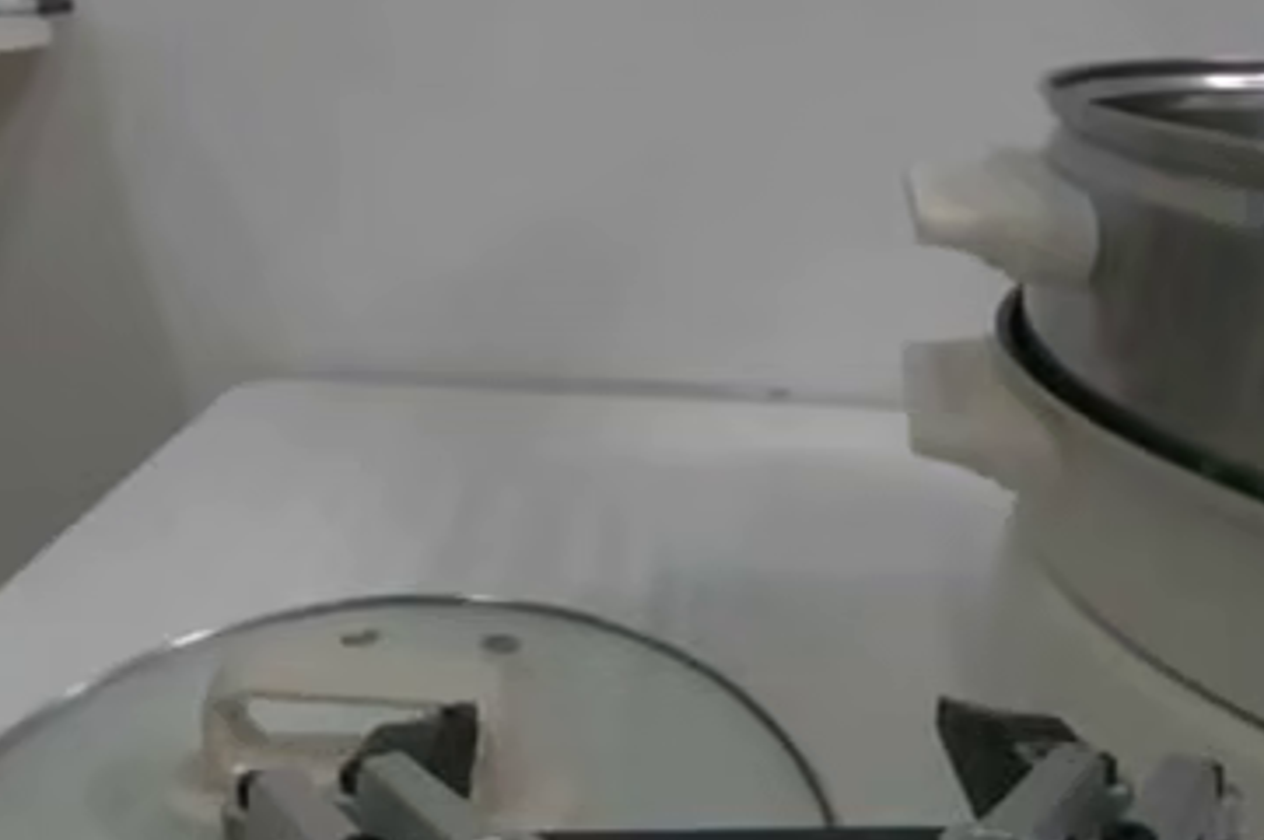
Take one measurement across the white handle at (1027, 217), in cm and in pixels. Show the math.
True size ≈ 4.4 cm
Edge pixels: (915, 217), (1094, 217)
Size in the image = 1094 - 915 = 179 px
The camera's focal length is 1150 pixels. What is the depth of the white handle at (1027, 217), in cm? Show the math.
Distance = focal length · true size / size in the image = 1150 · 4.4 / 179 = 28.3 cm
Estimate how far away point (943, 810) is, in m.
0.372
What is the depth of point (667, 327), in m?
0.684
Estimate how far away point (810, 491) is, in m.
0.583
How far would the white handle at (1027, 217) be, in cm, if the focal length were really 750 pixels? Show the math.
Distance = focal length · true size / size in the image = 750 · 4.4 / 179 = 18.4 cm
